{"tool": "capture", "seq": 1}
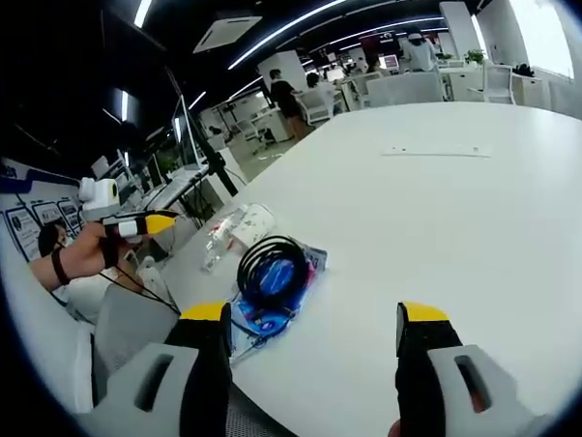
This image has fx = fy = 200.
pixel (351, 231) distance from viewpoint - 12.8 in
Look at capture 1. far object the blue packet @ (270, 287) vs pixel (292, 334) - the blue packet @ (270, 287)
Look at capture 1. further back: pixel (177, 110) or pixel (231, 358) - pixel (177, 110)
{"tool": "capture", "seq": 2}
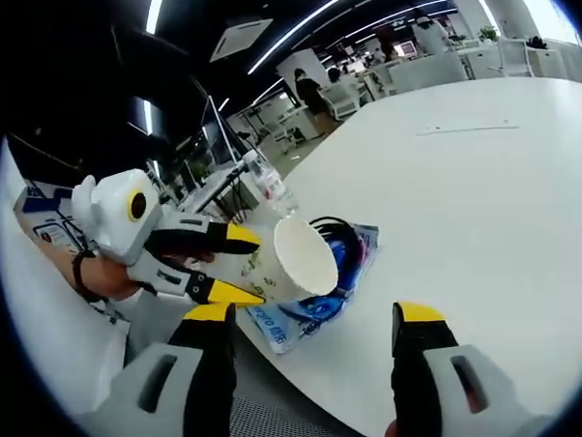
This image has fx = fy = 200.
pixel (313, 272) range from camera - 6.3 in
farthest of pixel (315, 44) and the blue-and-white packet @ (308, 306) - pixel (315, 44)
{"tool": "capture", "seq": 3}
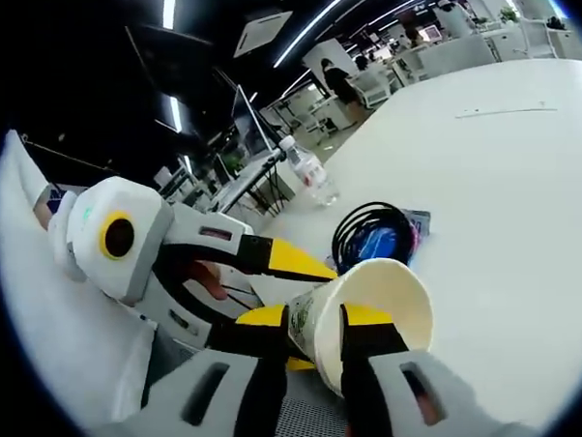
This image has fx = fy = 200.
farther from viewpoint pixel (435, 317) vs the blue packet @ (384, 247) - the blue packet @ (384, 247)
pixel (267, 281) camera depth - 15.7 in
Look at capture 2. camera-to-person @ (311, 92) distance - 132.2 in
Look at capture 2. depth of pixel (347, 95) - 101.2 in
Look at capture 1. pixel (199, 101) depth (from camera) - 174.9 in
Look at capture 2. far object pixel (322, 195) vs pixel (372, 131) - pixel (372, 131)
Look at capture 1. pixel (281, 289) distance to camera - 10.2 in
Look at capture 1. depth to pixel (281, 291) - 10.0 in
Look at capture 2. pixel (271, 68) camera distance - 164.5 in
